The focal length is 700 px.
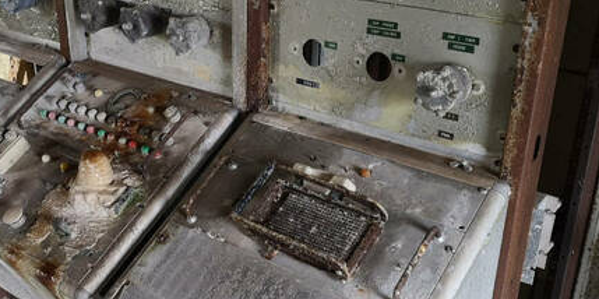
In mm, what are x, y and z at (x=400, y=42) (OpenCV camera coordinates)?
(235, -251, 1659)

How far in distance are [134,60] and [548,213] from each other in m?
1.32

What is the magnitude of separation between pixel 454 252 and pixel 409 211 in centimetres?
14

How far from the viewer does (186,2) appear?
2.03 m

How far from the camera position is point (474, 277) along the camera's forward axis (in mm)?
1563

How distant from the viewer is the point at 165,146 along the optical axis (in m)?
1.88

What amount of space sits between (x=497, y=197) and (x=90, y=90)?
50.4 inches

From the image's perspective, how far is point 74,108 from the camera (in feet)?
6.87

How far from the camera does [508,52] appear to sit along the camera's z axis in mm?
1533

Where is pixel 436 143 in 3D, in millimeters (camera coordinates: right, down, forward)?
(329, -15, 1709)

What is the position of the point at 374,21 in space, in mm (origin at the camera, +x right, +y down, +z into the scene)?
(178, -304, 1679)

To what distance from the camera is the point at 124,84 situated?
214 cm

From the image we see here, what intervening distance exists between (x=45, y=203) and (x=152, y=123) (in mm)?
371

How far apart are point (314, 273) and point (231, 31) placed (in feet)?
2.55

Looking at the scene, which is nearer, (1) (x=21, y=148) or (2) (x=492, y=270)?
(2) (x=492, y=270)

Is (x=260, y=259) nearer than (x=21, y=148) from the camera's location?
Yes

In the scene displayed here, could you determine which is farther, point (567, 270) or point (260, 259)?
point (567, 270)

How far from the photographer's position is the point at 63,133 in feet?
6.74

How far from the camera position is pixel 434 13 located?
62.7 inches

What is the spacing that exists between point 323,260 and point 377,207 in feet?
0.57

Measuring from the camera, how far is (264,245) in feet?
5.19
